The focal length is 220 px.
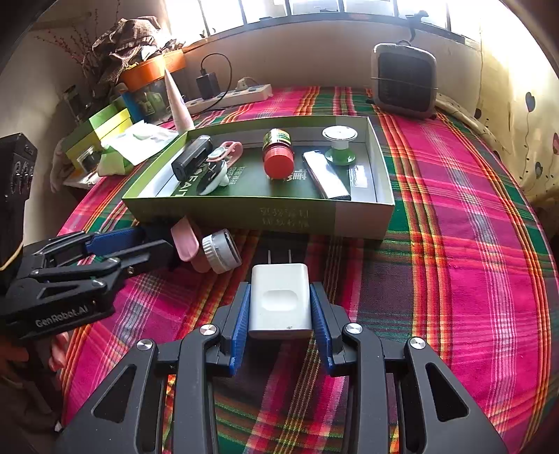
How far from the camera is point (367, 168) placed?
19.4 cm

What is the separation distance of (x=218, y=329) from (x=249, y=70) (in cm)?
67.4

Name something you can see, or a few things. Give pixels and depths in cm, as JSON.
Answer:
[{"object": "white plastic wall charger", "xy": [281, 300], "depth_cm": 10.6}]

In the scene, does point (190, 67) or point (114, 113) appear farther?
point (190, 67)

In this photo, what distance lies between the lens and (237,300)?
0.330 feet

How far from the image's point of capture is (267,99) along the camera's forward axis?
1.377 feet

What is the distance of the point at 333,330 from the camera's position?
76mm

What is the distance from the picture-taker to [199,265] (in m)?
0.143

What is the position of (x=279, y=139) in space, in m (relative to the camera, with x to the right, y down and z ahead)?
(0.002, -0.091, 0.192)

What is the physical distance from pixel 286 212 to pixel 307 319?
0.233 ft

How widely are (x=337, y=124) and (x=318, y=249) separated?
0.513 ft

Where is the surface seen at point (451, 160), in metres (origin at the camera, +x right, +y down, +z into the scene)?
(0.219, -0.093, 0.193)

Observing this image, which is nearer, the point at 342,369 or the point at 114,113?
the point at 342,369

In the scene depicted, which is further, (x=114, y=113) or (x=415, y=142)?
(x=114, y=113)

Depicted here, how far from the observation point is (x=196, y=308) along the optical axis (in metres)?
0.132

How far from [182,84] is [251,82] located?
310 millimetres

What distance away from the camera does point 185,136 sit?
26.0 cm

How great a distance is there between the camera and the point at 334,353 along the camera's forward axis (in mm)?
69
